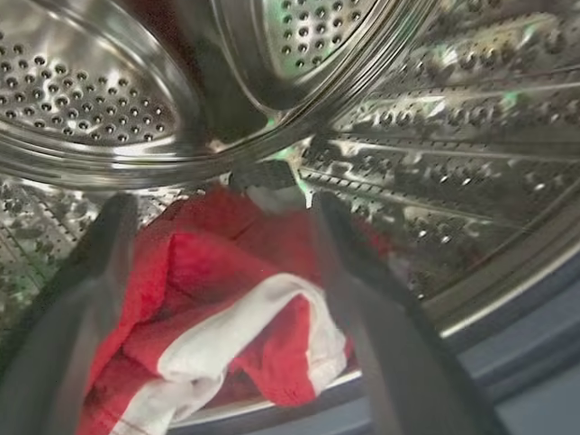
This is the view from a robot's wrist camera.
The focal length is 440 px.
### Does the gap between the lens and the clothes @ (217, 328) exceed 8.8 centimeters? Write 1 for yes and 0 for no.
1

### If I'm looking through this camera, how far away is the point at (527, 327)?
19.0 centimeters

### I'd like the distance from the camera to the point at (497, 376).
19.0 centimeters

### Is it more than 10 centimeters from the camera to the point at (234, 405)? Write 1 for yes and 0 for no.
1

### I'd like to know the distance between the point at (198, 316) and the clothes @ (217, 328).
1.1 centimeters

